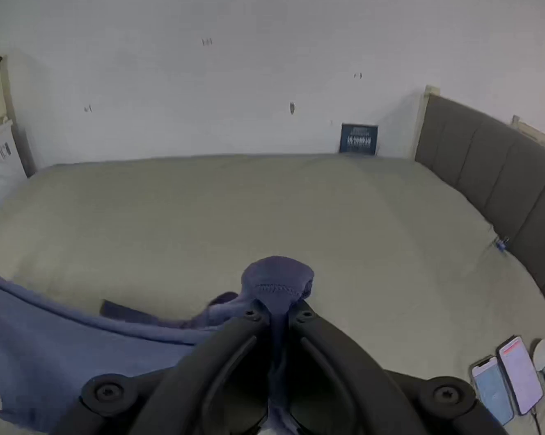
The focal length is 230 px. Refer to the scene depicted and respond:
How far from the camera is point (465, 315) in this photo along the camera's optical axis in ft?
1.068

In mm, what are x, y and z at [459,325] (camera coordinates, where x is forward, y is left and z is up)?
(314, -344, -213)

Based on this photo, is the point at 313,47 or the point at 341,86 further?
the point at 341,86

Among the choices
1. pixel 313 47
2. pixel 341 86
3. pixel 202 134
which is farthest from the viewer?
pixel 202 134

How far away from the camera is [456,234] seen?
0.490 meters

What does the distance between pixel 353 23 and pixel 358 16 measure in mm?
35

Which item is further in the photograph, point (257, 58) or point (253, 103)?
point (253, 103)

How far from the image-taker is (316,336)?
0.077 metres

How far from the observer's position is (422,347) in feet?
0.994

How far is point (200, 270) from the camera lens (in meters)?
0.456

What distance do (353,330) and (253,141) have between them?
842 mm

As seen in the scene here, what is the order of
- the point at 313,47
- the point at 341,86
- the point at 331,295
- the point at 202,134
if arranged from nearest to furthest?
1. the point at 331,295
2. the point at 313,47
3. the point at 341,86
4. the point at 202,134

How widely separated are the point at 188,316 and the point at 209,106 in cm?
81.2

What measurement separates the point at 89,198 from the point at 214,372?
89.7 centimetres

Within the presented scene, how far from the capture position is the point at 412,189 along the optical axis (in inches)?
26.99

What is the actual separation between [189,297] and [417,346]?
410mm

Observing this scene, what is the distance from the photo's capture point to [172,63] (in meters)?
0.749

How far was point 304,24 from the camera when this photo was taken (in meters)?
0.678

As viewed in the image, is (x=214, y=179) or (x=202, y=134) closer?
(x=214, y=179)

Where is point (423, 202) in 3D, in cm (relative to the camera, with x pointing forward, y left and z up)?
(62.1, -46.6, 4.0)

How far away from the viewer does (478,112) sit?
0.514m

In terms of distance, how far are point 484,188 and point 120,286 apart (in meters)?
0.992

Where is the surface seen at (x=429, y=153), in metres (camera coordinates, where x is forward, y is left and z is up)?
(0.801, -0.650, 0.255)
